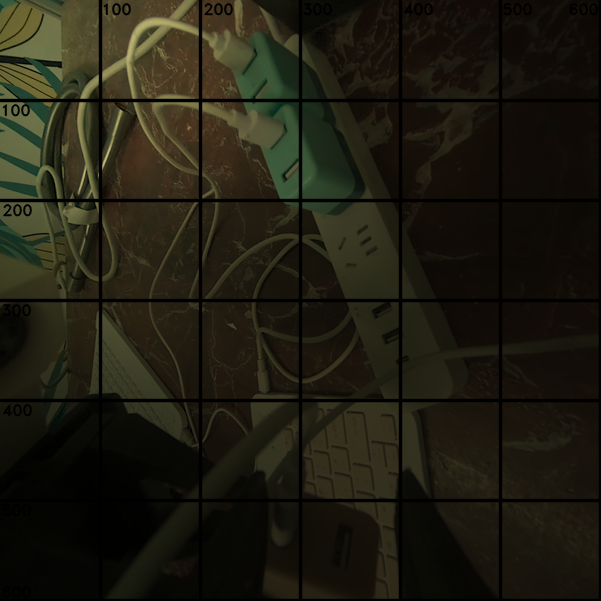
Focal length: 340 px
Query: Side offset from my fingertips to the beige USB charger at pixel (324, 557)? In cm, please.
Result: Left by 0.2 cm
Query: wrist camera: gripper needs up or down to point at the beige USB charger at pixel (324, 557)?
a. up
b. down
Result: b.
